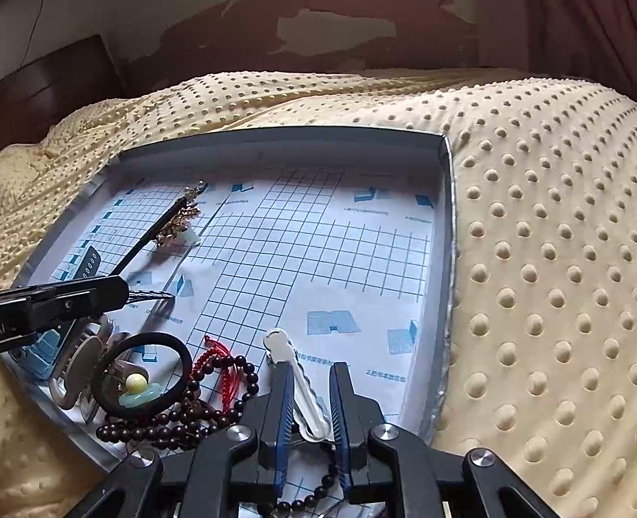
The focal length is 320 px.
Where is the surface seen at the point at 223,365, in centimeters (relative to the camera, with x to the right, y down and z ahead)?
(-4.7, 5.2, 14.6)

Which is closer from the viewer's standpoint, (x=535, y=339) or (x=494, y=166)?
(x=535, y=339)

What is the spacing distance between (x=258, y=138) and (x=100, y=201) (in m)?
0.202

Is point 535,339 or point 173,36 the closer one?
point 535,339

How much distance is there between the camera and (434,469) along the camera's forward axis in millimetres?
63

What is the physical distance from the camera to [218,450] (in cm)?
6.5

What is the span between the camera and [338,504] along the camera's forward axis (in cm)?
9.9

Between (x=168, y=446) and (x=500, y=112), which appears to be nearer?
(x=168, y=446)

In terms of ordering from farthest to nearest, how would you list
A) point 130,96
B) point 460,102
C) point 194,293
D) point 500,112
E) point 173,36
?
point 130,96, point 173,36, point 460,102, point 500,112, point 194,293

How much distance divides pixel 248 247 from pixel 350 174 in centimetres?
9.3

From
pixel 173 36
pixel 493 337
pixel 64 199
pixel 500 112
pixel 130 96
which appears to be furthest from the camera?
pixel 130 96

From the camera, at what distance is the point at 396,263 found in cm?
17.4

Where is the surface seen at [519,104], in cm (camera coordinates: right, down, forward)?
(18.1, -14.5, 22.0)

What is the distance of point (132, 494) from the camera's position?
46 millimetres

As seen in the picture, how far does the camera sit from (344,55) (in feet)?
2.728

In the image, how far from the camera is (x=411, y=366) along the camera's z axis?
0.442 ft

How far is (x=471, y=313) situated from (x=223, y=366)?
0.127m

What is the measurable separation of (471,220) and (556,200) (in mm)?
69

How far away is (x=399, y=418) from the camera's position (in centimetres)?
12.0

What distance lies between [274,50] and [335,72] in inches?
8.95

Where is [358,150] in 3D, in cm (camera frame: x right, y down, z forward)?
(3.0, -8.0, 22.3)

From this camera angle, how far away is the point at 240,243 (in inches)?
8.08

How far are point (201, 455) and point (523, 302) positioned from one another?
0.157m
